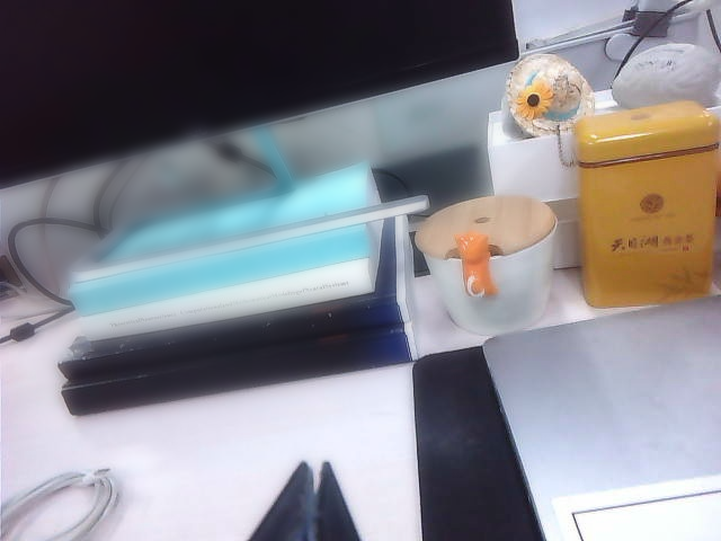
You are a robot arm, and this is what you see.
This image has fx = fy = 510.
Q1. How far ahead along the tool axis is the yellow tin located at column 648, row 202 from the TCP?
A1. 26.1 cm

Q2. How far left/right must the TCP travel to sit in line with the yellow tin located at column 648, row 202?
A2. 19.3 cm right

